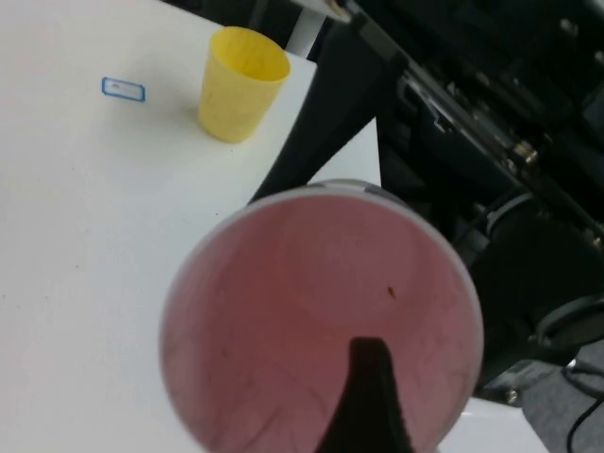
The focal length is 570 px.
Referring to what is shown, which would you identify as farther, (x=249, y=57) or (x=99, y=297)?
(x=249, y=57)

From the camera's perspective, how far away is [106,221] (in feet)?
1.413

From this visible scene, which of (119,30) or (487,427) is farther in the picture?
(119,30)

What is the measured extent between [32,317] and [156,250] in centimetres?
10.0

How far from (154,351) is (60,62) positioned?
1.041 feet

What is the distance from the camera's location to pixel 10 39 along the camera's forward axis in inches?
21.12

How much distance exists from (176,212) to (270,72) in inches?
6.61

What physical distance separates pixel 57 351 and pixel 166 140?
233 mm

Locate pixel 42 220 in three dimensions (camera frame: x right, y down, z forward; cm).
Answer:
(-18.5, -0.8, 41.1)

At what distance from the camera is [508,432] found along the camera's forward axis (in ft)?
1.414

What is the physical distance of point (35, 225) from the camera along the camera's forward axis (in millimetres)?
406

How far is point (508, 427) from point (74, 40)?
52.6 cm

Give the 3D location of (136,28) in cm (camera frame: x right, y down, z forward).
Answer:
(-18.2, -22.1, 62.9)

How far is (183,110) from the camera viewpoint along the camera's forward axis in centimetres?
56.0

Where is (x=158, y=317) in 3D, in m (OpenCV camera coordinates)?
(-0.099, 0.058, 0.390)

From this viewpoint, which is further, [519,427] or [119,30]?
[119,30]

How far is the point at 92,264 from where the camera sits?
40.0 cm

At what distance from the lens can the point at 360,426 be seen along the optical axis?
7.9 centimetres

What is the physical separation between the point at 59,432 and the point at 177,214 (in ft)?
0.637

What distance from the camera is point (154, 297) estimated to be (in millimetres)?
399

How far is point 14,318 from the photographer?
353 millimetres
